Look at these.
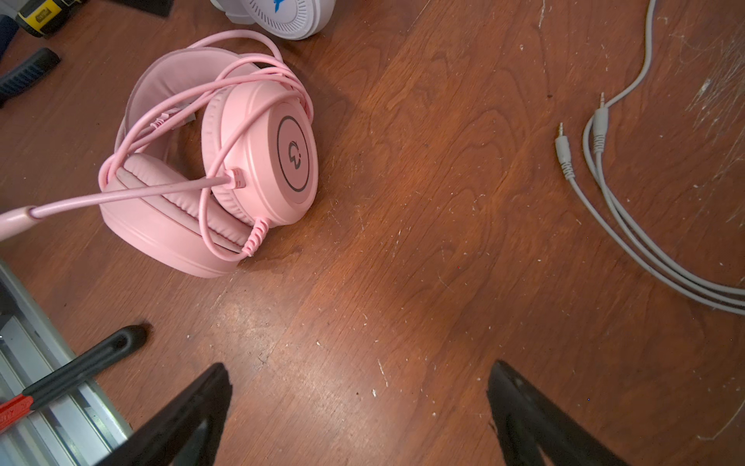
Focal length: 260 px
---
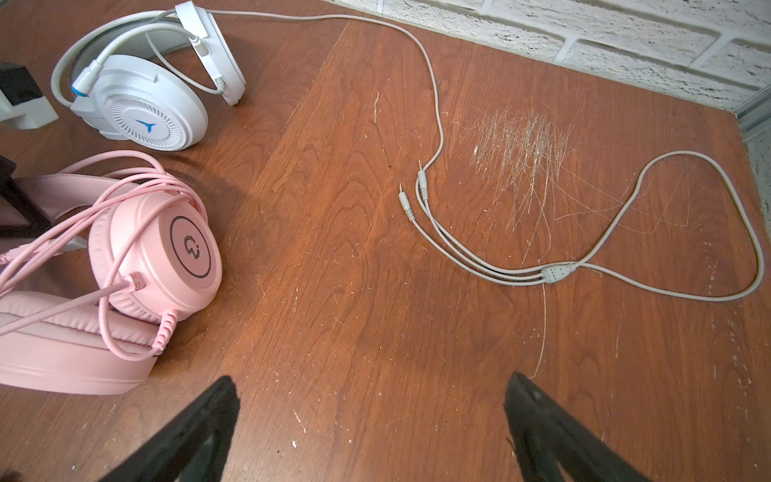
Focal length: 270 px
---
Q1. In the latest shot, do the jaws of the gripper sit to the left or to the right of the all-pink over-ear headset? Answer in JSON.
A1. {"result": "right"}

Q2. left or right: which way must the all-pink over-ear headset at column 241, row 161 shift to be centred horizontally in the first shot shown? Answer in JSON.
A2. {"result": "right"}

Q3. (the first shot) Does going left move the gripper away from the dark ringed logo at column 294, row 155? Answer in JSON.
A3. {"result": false}

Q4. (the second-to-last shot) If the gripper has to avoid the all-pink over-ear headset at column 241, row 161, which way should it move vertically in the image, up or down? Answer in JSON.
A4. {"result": "down"}

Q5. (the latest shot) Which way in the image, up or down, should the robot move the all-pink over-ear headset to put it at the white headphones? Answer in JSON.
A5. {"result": "up"}

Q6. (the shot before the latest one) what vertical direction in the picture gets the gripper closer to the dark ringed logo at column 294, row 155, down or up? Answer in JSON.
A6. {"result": "up"}

